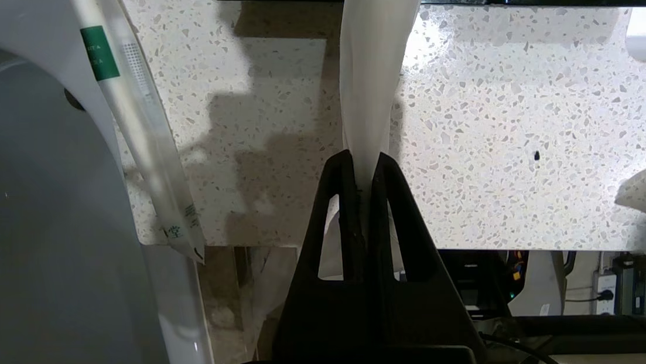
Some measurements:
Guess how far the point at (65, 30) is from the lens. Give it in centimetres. 45.6 centimetres
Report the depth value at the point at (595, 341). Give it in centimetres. 37.3 centimetres
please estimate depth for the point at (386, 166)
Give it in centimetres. 12.1 centimetres
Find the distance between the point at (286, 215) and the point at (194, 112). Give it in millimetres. 93 millimetres
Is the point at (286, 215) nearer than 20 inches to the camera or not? Yes
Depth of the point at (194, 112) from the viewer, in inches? 9.8 inches
